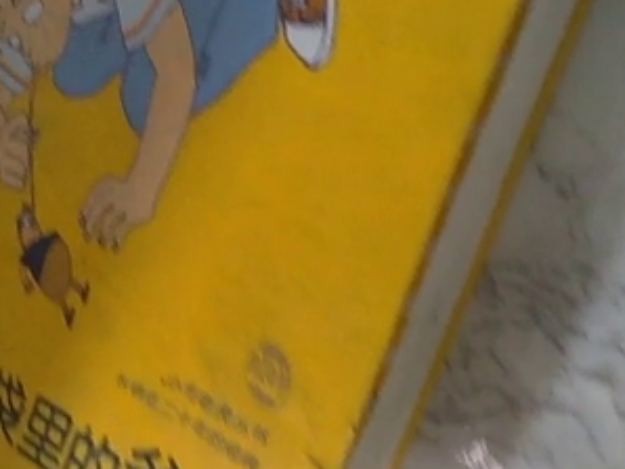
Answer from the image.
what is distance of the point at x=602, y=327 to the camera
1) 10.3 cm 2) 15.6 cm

1) 10.3 cm

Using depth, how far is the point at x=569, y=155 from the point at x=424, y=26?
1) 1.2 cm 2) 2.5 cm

2) 2.5 cm

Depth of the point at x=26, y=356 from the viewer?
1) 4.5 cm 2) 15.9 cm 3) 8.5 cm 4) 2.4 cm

2) 15.9 cm

